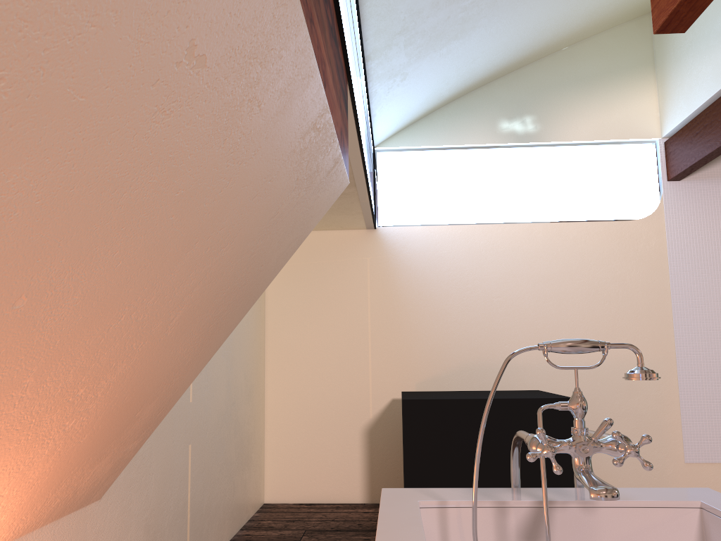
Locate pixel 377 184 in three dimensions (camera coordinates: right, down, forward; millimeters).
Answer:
(121, -808, 4560)

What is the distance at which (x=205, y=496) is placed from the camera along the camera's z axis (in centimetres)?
304

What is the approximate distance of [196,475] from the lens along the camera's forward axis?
9.54 feet

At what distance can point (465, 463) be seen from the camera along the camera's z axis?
319 centimetres

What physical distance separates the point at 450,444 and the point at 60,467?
6.96ft

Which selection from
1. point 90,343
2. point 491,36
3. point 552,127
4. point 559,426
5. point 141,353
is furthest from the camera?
point 552,127

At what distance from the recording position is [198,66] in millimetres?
889

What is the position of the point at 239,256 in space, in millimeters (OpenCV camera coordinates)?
(-304, -99, 1563)

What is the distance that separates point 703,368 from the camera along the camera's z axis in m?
4.23

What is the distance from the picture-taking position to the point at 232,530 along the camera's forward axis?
3521 millimetres

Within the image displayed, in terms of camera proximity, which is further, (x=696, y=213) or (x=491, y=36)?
(x=696, y=213)

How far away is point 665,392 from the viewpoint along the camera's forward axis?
423 centimetres

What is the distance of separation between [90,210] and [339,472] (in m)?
3.70

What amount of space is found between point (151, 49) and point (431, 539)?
3.78 ft

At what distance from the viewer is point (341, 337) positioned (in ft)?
14.4

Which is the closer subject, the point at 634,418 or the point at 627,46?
the point at 634,418

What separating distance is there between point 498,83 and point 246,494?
3.37m

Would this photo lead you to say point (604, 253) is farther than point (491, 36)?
Yes

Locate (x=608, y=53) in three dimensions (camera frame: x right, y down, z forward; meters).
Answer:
(1.83, -1.79, 4.61)

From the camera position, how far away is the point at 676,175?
428 cm

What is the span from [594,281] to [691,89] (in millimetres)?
1368

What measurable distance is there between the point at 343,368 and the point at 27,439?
3222mm

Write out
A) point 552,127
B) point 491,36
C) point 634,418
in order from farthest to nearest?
1. point 552,127
2. point 634,418
3. point 491,36
